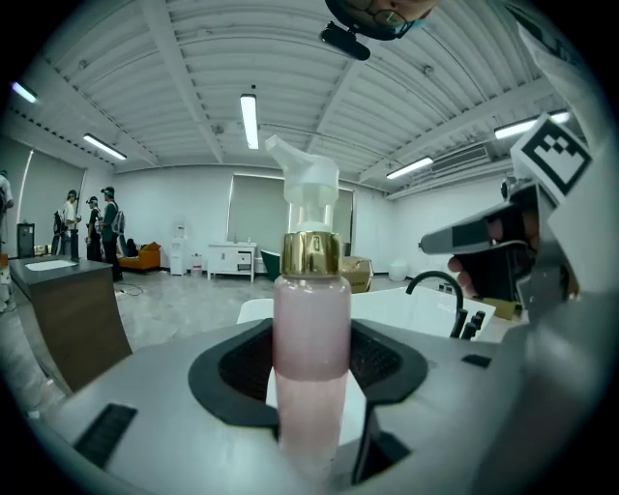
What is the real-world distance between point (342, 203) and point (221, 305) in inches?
159.09

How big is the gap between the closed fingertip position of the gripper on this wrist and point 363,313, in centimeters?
97.1

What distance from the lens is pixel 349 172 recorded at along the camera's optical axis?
3.891m

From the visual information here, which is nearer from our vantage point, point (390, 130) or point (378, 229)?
point (390, 130)

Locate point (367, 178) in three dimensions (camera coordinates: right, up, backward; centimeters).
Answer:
(154.0, 188.6, -363.6)

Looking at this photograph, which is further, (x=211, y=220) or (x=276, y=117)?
(x=211, y=220)

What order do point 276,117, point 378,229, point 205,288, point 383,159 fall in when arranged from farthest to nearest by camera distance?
point 378,229 → point 383,159 → point 205,288 → point 276,117

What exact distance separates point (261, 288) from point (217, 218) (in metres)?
2.161

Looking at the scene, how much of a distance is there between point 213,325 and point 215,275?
2289 millimetres

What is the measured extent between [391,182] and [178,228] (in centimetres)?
606.7

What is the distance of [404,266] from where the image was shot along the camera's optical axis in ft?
12.260

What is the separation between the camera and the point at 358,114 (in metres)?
1.772

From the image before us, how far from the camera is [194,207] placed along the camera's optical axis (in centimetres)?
310.1

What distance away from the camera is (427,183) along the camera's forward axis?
9.750 feet

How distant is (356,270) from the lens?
2618mm

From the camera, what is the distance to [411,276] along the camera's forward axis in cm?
390.4

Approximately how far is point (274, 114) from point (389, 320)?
3.090 m

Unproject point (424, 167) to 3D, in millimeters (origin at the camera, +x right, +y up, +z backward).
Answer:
(2802, 1971, -2817)

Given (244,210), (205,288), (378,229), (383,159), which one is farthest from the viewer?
(378,229)

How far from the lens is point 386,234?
4.616 m

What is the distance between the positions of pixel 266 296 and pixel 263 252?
3.511 ft

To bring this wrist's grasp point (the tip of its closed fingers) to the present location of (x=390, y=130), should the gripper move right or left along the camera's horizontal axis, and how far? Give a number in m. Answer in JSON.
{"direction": "right", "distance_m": 1.394}

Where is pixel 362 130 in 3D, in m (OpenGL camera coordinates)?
(0.920, 2.097, -2.120)

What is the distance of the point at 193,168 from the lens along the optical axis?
2.987m

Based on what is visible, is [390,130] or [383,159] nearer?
[390,130]

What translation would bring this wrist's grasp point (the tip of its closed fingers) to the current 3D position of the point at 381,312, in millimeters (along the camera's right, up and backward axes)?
(510, -426, -848)

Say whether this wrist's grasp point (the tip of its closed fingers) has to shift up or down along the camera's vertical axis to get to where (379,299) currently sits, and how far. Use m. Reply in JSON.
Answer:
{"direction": "down", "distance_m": 0.344}
